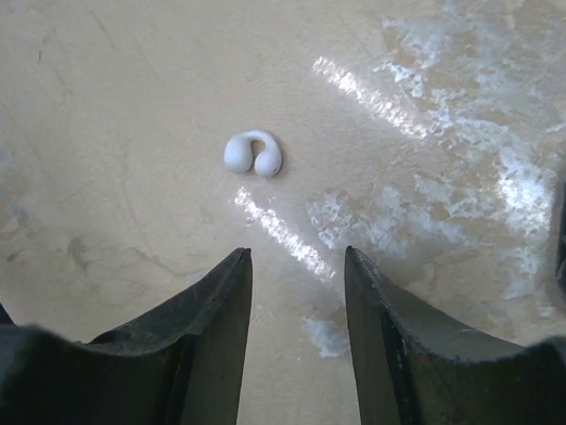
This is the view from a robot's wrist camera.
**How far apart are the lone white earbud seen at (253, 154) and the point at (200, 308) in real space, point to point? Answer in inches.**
roughly 5.1 in

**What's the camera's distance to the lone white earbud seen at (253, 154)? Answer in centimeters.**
Roughly 21.2 cm.

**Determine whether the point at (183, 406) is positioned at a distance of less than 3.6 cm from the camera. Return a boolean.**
False

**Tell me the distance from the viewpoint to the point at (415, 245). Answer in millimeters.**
The camera is 175 mm from the point at (415, 245).

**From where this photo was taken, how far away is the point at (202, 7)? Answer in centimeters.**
Approximately 23.0 cm.

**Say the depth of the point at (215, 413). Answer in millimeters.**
Approximately 87 mm.

